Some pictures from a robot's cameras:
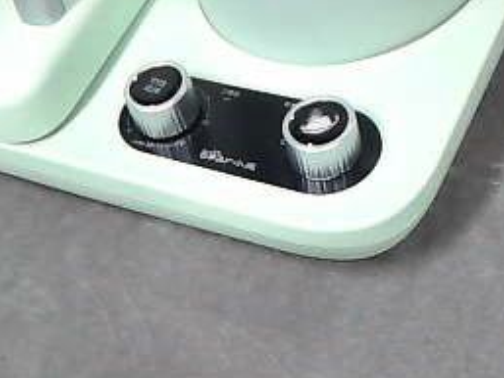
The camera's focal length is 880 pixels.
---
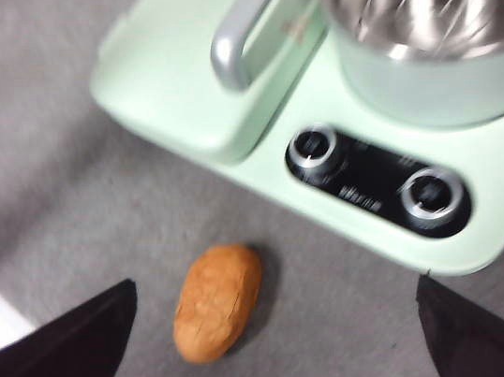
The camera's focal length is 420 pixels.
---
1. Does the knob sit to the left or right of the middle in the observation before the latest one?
left
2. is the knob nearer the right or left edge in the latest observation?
right
